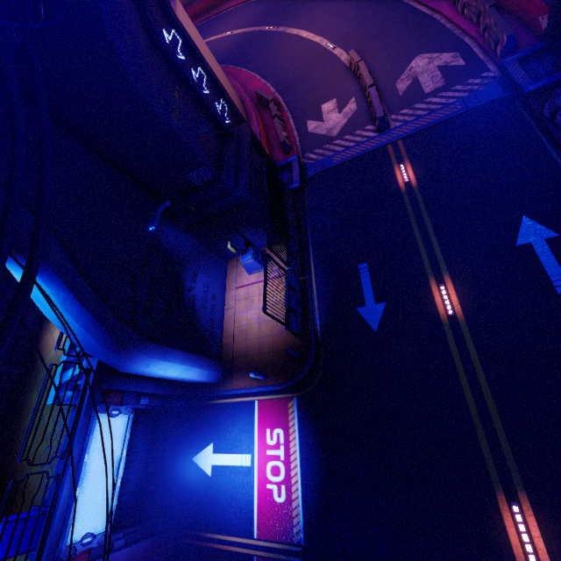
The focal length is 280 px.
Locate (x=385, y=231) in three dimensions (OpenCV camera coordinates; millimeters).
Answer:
(4452, -2068, 11922)

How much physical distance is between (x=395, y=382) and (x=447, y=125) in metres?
11.4

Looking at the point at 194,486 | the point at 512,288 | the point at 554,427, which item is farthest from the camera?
the point at 194,486

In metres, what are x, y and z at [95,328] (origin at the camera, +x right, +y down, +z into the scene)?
(-5.34, 1.38, 8.12)

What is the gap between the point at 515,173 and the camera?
34.0 ft

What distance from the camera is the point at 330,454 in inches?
376

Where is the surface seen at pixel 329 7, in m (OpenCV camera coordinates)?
(3.81, -21.40, 21.98)

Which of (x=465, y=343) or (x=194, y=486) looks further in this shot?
(x=194, y=486)

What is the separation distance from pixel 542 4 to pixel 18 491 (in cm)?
2664

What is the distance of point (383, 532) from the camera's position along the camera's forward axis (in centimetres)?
810

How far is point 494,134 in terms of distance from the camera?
11.4 m

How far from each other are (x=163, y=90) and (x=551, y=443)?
15131 mm

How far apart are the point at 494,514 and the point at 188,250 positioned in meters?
13.5

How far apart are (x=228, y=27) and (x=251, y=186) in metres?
30.1

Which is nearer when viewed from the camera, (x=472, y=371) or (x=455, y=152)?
(x=472, y=371)

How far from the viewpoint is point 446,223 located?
35.6 feet

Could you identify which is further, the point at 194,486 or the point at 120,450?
the point at 194,486

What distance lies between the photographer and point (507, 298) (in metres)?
8.96

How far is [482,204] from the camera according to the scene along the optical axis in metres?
10.5

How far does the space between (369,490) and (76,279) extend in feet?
35.1

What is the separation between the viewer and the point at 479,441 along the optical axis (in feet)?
26.0

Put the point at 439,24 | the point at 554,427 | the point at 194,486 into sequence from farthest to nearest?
1. the point at 439,24
2. the point at 194,486
3. the point at 554,427

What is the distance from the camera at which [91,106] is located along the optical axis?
8.43m
